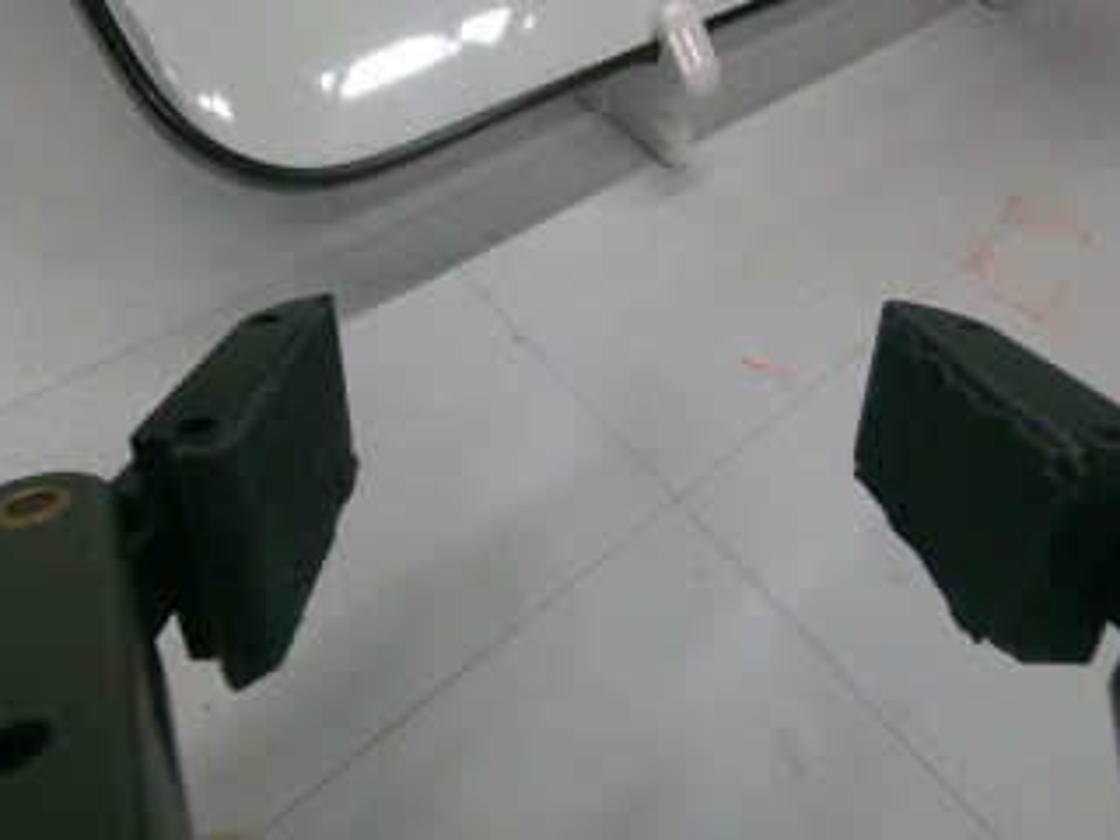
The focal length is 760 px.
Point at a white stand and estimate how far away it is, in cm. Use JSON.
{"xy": [638, 96], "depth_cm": 19.7}
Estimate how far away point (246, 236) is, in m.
0.174
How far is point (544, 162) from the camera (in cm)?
20.1
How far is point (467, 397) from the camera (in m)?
0.159
